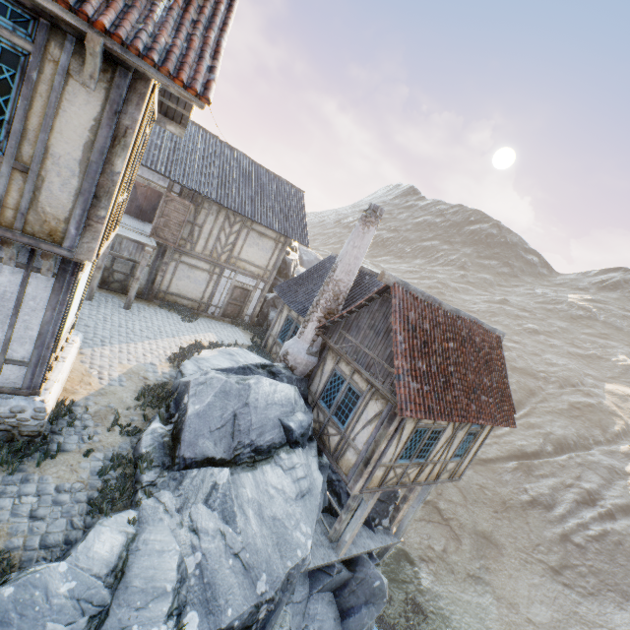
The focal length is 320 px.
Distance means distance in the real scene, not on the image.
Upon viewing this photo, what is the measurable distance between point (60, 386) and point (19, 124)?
506 centimetres

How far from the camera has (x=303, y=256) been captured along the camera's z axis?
4334cm

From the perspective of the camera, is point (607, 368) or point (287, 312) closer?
point (287, 312)

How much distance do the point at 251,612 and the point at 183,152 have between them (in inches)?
655

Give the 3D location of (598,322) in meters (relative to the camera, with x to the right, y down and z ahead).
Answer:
(59.62, 1.55, 66.12)

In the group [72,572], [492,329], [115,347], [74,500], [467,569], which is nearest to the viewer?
[72,572]

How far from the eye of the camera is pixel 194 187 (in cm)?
1430

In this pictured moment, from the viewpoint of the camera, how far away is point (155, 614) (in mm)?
4316

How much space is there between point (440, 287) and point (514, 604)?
61429mm

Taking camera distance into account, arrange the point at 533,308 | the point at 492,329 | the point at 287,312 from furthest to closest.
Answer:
the point at 533,308, the point at 287,312, the point at 492,329

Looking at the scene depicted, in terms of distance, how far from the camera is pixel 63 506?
5430 mm

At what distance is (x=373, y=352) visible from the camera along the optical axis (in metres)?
9.62

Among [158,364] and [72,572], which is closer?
[72,572]

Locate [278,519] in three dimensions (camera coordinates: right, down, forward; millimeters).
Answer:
(-819, 4534, 6992)

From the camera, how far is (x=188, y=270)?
1611 centimetres

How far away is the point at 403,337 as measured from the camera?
9.10 meters

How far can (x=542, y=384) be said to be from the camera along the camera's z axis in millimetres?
41906

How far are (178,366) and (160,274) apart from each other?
6.43 meters

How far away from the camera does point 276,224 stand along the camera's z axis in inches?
674

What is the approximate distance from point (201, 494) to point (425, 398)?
6.06 metres

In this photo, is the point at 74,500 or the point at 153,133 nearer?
the point at 74,500

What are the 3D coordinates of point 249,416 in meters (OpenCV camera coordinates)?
(-1.80, 2.80, 8.65)

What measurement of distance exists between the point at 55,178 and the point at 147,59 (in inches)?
83.4
